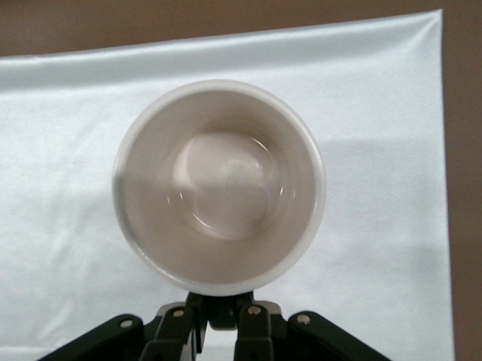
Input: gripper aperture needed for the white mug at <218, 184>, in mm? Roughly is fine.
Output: roughly 101 mm
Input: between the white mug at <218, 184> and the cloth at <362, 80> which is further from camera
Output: the cloth
